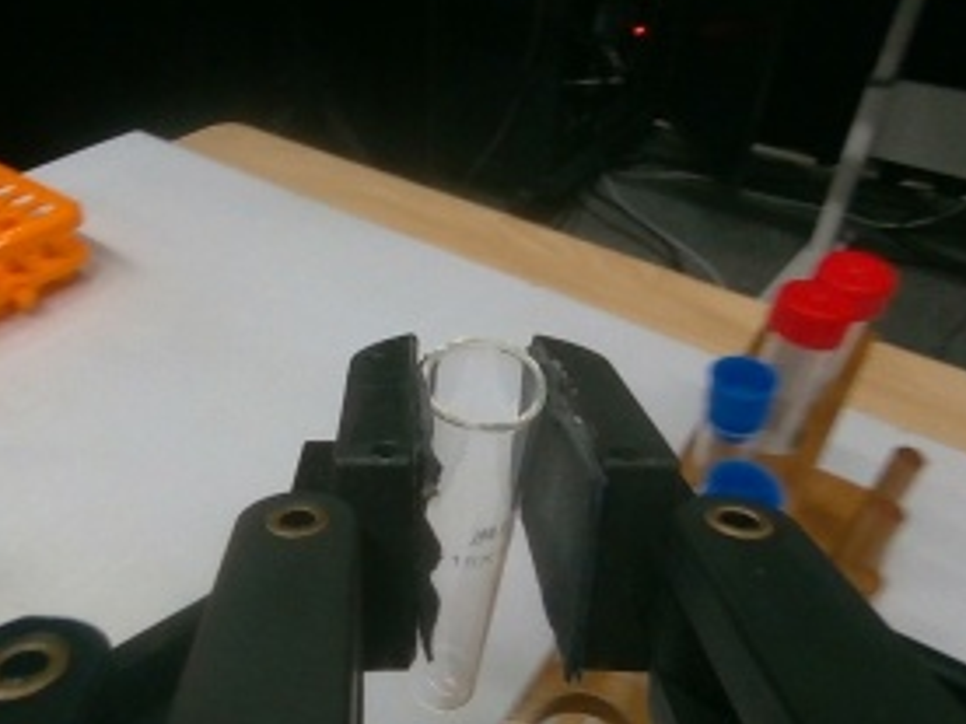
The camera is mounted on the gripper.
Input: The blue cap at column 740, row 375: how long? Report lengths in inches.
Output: 0.8
